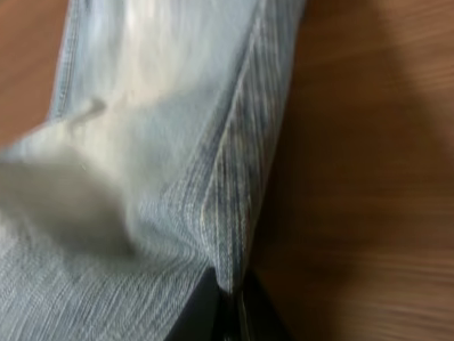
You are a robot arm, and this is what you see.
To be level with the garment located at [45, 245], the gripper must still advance 73 mm.
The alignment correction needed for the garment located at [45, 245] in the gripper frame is 91 mm left and 48 mm down.
